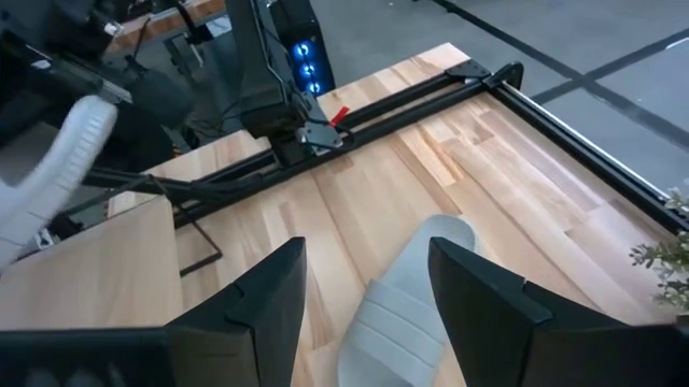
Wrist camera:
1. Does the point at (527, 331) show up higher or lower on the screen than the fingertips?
lower
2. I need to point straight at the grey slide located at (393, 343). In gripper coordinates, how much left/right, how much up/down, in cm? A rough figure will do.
4 centimeters to the right, 21 centimeters down
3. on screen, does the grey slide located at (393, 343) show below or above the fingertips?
below
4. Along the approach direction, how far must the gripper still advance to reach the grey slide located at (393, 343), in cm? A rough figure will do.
about 18 centimeters
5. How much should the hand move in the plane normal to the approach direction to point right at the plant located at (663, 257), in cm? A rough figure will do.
26 centimeters to the right, 10 centimeters down
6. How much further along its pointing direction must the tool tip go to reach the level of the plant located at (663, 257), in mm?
about 160 millimeters
